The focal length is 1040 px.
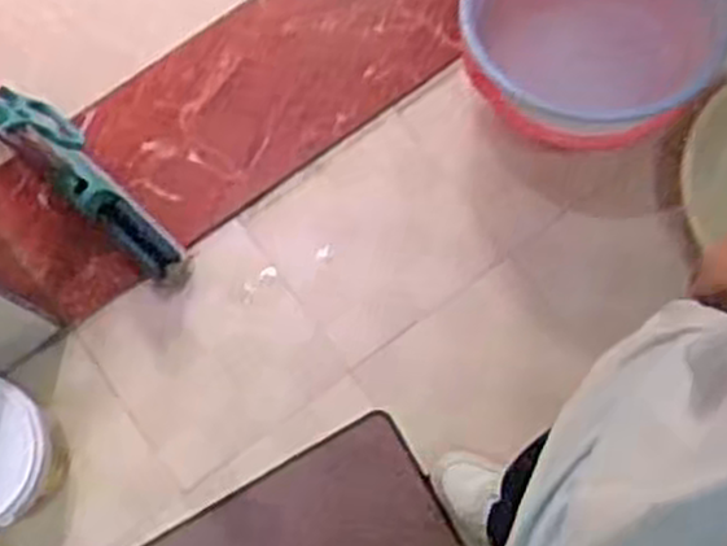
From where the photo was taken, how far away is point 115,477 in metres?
1.498

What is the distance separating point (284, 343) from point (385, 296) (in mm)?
170

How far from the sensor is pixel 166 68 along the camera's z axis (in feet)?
5.569

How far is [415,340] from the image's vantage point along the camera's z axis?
157.3 centimetres

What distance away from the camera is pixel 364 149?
5.310 feet

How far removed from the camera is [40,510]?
1.443m

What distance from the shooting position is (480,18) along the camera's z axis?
156.6 cm

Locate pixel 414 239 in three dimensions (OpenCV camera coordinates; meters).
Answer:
(0.077, -0.052, 1.590)

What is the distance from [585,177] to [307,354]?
19.47 inches

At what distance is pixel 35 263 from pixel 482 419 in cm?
71.4

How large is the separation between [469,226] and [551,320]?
0.617ft

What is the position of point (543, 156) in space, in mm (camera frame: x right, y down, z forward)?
(268, -174, 1543)

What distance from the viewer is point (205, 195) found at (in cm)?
163.4

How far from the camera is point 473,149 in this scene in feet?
5.174

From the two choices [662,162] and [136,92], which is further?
[136,92]

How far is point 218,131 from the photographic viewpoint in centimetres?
167.9

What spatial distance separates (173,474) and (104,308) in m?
0.268

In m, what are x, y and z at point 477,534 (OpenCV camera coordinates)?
(0.166, 0.381, 1.523)

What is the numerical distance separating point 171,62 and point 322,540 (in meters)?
0.803
